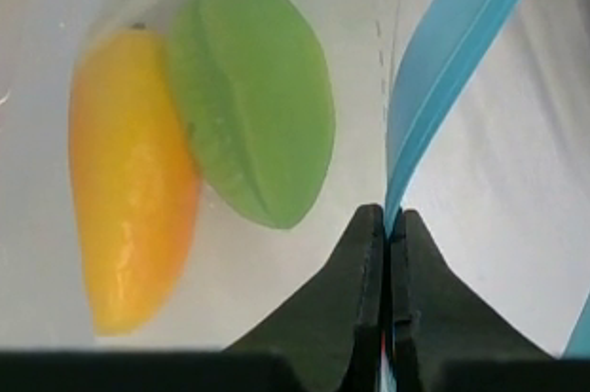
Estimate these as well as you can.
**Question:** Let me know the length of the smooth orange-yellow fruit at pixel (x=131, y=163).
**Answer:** 4 inches

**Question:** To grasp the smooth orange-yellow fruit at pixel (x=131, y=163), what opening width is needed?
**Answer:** 2 inches

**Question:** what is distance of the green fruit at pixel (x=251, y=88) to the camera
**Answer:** 11 inches

